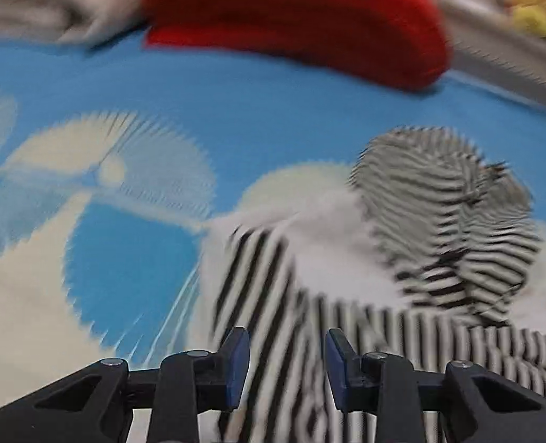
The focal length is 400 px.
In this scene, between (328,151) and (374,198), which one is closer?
(374,198)

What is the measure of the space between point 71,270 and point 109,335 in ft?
0.26

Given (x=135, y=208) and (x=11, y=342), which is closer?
(x=11, y=342)

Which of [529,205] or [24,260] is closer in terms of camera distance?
[24,260]

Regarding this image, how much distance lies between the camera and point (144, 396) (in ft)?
0.28

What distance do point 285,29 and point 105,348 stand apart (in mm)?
584

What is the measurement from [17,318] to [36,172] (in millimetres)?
193

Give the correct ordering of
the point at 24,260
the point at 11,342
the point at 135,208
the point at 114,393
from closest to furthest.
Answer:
the point at 114,393
the point at 11,342
the point at 24,260
the point at 135,208

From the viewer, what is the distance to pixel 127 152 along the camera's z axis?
443mm

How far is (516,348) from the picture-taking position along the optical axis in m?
0.32

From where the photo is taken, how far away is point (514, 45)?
95.2 cm

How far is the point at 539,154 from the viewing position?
640 mm

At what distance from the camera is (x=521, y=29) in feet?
3.05

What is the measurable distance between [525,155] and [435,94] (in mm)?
218

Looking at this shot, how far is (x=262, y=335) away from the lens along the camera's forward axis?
12.29 inches

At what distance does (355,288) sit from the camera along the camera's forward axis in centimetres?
36.0

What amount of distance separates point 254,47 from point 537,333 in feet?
2.07

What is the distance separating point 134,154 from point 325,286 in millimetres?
270

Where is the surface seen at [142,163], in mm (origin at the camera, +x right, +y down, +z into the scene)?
(-151, -68, 434)

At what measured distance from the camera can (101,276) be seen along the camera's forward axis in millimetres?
326

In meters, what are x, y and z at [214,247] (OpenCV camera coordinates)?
(-0.056, 0.024, 0.368)

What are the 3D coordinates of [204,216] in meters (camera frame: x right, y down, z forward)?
(-0.070, -0.005, 0.394)

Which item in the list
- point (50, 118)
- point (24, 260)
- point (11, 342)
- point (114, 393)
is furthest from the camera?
point (50, 118)
